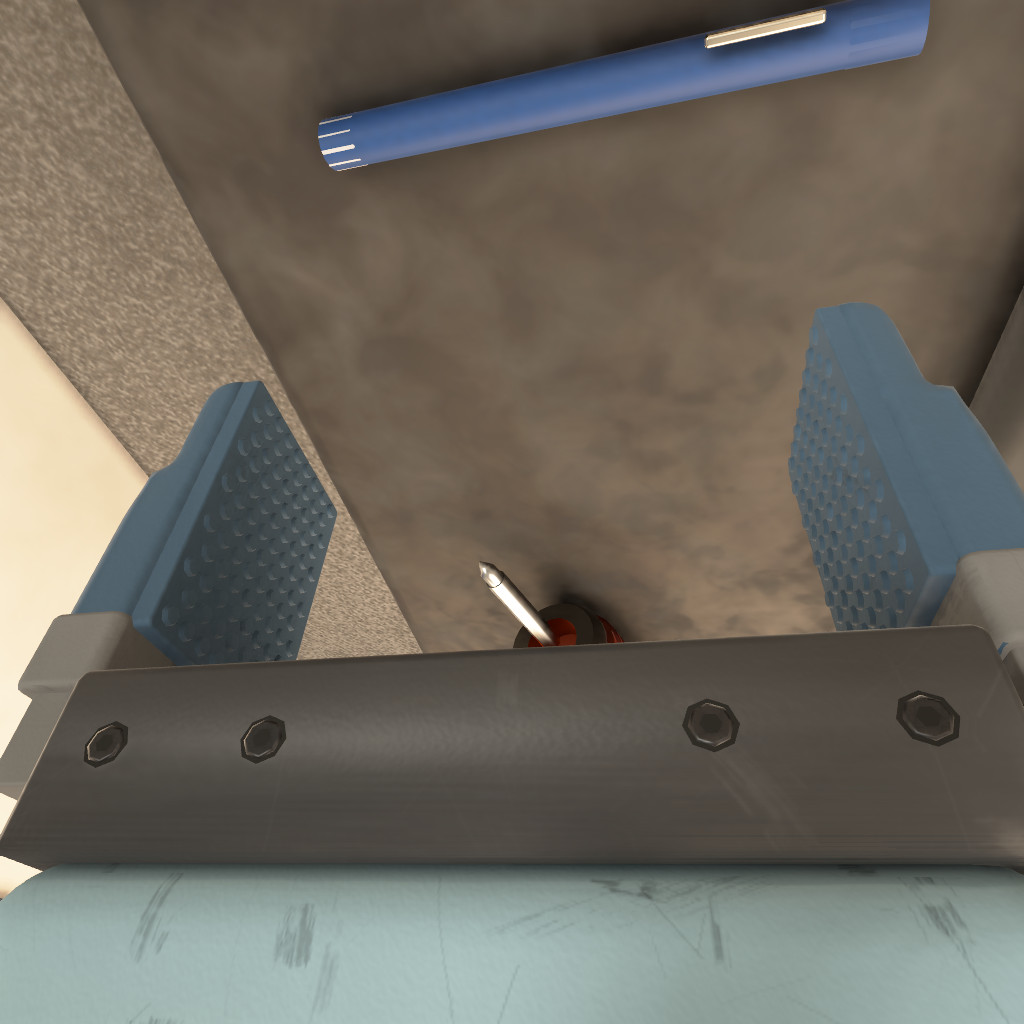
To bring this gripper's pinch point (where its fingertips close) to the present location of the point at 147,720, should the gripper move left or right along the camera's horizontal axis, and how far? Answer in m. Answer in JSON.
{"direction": "left", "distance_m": 0.043}

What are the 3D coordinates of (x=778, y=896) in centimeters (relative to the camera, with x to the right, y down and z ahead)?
(2.0, 2.9, 5.1)

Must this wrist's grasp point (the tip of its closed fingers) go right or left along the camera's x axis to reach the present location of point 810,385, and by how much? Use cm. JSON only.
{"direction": "right", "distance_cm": 4.4}

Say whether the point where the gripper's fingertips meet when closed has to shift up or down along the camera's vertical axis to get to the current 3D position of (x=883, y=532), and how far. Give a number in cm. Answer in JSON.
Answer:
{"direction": "down", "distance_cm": 1.9}

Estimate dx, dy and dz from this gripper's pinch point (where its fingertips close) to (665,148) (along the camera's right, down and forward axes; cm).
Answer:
(4.6, -10.3, 9.4)

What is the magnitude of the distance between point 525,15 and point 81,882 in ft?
0.77

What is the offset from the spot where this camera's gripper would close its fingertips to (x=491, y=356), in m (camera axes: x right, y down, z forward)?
(-0.014, -0.053, 0.174)

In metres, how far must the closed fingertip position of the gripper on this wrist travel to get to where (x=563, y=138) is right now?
0.15

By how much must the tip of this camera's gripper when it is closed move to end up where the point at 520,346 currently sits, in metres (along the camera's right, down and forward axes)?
(-0.001, -0.056, 0.167)

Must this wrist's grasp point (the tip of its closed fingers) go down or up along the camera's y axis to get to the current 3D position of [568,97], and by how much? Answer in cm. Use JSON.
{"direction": "up", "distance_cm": 10.8}

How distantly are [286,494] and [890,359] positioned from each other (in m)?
0.10

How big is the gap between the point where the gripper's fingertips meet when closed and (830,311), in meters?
0.05

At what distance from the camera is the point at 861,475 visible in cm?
9.1

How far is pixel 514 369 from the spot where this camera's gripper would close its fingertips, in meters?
0.18

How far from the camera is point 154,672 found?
7.6 cm

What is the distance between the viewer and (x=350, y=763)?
0.212 feet

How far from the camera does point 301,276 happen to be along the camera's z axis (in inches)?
11.43

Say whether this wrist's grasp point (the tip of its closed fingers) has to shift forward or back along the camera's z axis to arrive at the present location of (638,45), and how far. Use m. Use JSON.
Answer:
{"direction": "forward", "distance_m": 0.074}

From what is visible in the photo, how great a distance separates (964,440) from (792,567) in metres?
0.32

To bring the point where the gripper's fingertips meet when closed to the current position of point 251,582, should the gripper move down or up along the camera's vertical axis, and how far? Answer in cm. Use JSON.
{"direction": "down", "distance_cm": 2.8}
